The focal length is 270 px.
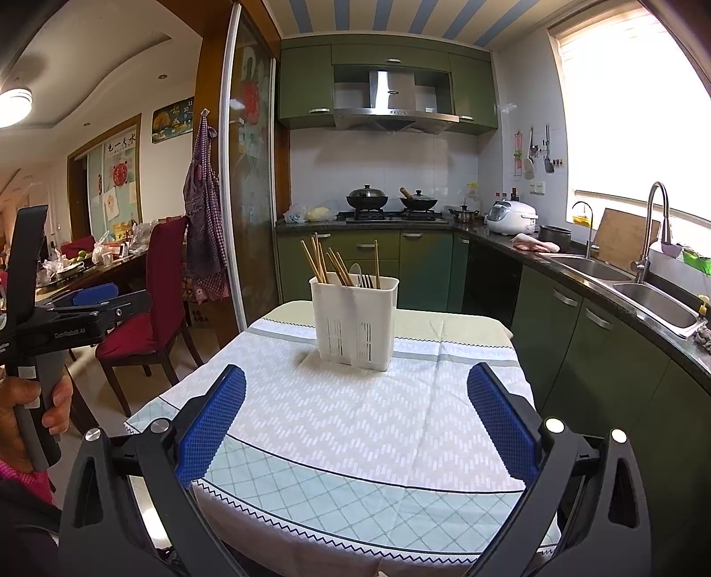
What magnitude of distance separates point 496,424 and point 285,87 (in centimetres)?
228.4

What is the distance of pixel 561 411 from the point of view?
0.704 meters

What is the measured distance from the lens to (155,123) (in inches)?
75.20

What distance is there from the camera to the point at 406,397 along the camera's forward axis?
16.08 inches

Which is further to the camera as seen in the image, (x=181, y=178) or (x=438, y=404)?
(x=181, y=178)

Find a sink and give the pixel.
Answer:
(657, 306)

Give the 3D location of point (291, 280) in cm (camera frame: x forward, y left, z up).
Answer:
(201.7, 45.6, 9.7)

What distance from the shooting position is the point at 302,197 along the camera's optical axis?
90.44 inches

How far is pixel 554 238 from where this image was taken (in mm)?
1101

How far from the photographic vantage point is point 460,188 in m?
2.268

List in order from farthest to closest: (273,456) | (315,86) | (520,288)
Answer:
(315,86), (520,288), (273,456)

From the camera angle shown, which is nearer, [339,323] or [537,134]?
[339,323]

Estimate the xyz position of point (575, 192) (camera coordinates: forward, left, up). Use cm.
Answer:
(116.1, -134.6, 60.7)

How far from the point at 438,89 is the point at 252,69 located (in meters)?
1.603

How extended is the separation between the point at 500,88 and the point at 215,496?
270.0 cm

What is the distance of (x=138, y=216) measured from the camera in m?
2.294

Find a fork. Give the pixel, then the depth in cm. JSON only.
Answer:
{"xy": [361, 277], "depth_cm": 48.4}

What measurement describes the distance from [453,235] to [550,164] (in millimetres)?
917

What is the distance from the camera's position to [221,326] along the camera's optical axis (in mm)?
1543
